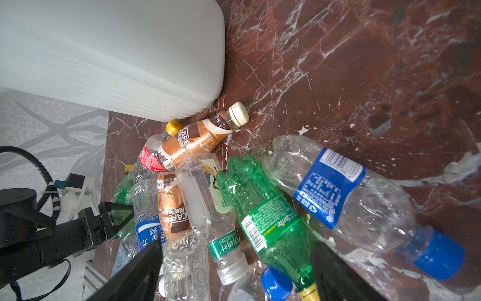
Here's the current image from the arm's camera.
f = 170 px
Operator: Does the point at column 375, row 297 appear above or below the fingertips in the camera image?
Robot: Below
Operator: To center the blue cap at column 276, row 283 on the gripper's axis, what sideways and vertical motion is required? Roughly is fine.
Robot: 44 mm to the right and 102 mm down
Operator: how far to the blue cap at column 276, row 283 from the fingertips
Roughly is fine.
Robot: 117 mm
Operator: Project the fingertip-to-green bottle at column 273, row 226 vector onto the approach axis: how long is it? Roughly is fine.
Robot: 56 mm
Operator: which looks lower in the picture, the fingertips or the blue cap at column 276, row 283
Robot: The blue cap at column 276, row 283
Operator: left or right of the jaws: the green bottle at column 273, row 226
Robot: Right
